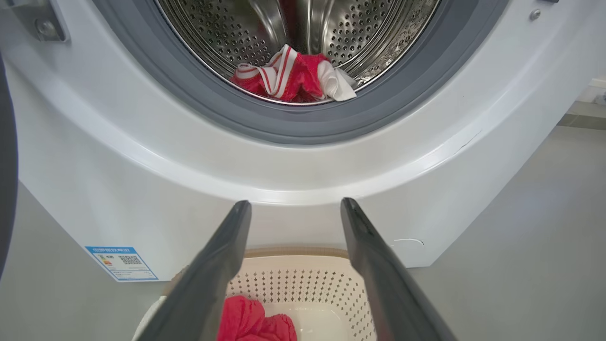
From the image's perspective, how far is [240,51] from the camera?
482 millimetres

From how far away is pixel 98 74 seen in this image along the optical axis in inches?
7.05

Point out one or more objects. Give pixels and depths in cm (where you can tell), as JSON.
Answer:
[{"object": "blue label", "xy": [121, 263], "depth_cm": 32.9}, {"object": "grey rubber ring", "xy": [307, 128]}, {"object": "striped garment", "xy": [293, 75], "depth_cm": 28.4}, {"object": "steel drum", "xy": [378, 29], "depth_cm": 48.6}]

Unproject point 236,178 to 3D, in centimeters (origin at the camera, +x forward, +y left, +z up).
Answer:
(26.3, 7.4, -1.7)

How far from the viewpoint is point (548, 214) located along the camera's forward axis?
1.949 feet

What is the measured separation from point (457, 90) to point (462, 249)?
41.7 cm

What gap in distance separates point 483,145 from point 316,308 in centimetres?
33.5

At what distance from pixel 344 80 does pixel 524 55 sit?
16.9 centimetres

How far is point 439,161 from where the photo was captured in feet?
0.840

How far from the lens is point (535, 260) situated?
1.586 ft

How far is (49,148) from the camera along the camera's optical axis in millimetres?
196

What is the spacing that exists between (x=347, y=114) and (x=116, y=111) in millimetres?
210

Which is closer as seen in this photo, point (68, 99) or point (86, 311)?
point (68, 99)

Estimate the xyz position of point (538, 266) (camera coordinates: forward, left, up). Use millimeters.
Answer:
(472, -512, -223)

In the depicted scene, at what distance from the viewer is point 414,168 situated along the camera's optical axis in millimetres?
263

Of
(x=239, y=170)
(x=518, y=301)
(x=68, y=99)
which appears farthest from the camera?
(x=518, y=301)

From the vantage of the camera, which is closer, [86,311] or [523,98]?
[523,98]

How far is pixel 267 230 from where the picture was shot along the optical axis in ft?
1.015
